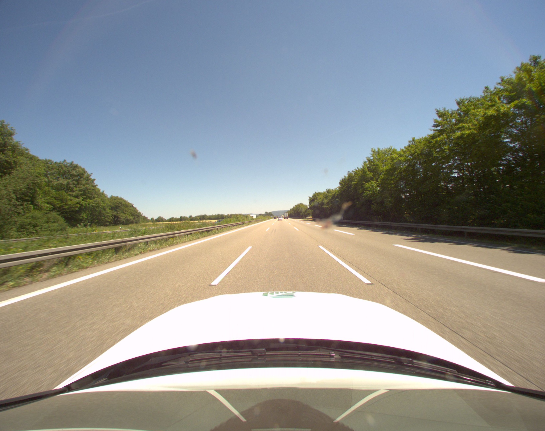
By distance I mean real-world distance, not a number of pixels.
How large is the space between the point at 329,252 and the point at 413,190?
17645mm

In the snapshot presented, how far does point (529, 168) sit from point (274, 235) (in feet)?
54.2

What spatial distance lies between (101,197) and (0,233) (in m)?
43.9

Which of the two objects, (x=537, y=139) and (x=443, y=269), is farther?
(x=537, y=139)

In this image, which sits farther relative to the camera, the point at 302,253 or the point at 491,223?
the point at 491,223

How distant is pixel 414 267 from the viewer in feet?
19.2

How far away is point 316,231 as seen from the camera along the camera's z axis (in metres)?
20.5

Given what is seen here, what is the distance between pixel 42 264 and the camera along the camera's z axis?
19.1 ft

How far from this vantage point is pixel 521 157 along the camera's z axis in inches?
458

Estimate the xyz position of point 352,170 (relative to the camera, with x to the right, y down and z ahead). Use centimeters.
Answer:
(1215, -691, 3235)

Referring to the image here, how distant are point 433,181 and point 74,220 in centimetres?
7574

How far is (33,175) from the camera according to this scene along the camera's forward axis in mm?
28478

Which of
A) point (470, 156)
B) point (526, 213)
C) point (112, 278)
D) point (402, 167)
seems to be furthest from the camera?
point (402, 167)

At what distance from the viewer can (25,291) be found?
4.44 meters

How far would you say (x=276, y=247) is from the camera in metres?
10.2

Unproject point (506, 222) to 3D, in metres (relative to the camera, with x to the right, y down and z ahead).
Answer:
(13.23, 0.47, 11.73)

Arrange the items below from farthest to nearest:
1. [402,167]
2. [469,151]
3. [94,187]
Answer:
[94,187], [402,167], [469,151]

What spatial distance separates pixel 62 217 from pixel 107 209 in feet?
173

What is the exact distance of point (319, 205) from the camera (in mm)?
56992

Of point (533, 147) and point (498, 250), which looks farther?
point (533, 147)

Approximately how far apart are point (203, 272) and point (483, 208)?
17.2 m

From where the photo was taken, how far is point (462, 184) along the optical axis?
14.9 metres

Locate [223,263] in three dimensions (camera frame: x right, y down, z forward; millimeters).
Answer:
(-1755, 1600, 6739)
